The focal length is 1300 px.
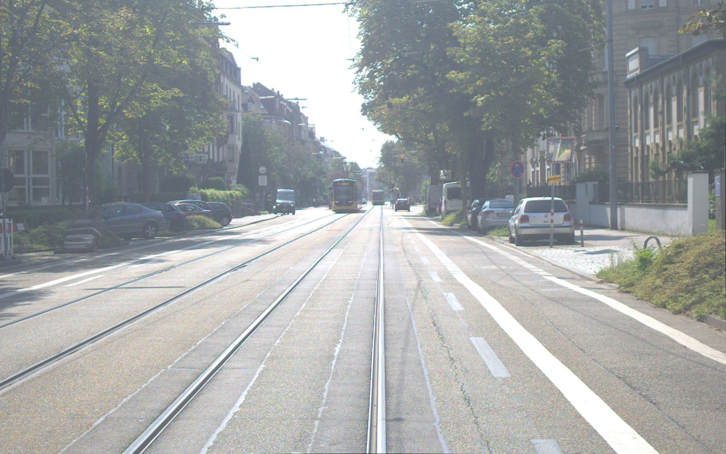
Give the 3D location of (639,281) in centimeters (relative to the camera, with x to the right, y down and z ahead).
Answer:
(450, 94, 2087)

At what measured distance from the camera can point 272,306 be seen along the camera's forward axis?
58.7 feet

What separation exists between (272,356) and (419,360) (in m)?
1.46

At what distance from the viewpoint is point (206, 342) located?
44.9ft

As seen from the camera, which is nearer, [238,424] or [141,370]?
[238,424]

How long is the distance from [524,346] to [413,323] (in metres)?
2.50

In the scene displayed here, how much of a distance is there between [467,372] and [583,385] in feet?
3.90

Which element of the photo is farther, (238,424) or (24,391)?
(24,391)

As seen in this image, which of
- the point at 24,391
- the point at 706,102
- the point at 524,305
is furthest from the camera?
the point at 706,102

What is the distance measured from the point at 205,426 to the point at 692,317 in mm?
9750

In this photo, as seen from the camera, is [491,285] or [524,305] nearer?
[524,305]

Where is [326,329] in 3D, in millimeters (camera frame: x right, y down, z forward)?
(-387, 1207, 14735)

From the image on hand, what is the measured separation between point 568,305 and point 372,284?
4.87 meters

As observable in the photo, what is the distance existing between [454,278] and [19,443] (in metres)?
15.6

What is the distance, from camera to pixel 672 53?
7776cm

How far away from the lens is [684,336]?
46.9ft

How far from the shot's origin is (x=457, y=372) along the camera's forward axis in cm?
1128

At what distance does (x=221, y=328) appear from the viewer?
15.0m

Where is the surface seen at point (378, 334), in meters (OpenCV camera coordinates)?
(0.20, 1.22, 14.27)

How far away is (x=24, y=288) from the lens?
22.6 metres

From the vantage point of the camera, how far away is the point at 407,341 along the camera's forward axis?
13701 millimetres

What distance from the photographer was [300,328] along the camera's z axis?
14829 millimetres

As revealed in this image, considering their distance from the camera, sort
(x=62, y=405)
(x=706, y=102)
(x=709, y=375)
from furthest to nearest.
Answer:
(x=706, y=102) > (x=709, y=375) > (x=62, y=405)
